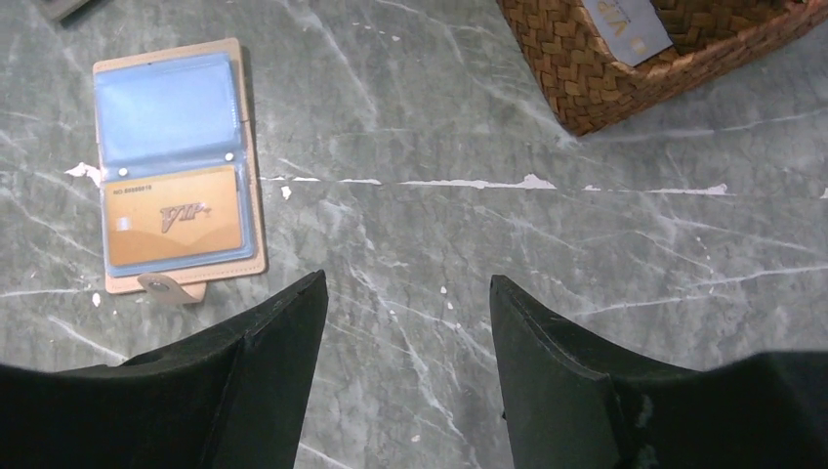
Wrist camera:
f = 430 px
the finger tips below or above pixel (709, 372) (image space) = above
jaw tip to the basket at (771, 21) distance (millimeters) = 216
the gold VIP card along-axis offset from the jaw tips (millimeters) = 99
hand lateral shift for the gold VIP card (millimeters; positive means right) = -154
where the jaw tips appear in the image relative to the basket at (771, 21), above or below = below
